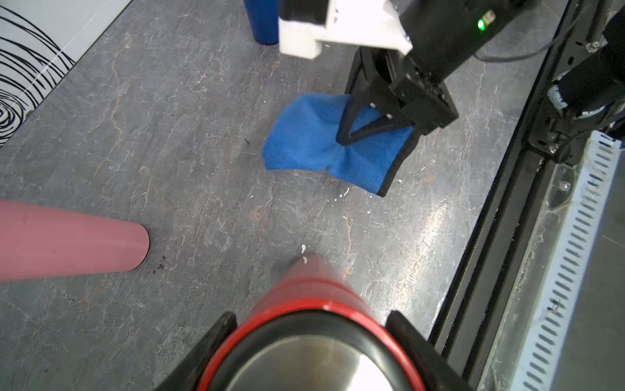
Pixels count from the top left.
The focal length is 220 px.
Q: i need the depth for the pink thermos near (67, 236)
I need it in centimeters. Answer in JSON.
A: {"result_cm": 21.4}
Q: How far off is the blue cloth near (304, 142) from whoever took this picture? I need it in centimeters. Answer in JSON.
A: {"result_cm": 21.4}
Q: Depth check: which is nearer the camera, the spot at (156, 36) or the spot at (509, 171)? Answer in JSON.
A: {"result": "spot at (509, 171)"}
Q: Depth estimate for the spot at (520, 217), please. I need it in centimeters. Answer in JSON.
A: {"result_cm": 31.0}
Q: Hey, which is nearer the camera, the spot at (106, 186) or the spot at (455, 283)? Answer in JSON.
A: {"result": "spot at (455, 283)"}
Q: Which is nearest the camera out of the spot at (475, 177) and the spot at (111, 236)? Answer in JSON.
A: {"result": "spot at (111, 236)"}
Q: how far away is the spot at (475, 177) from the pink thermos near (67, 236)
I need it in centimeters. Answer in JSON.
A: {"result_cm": 49.2}
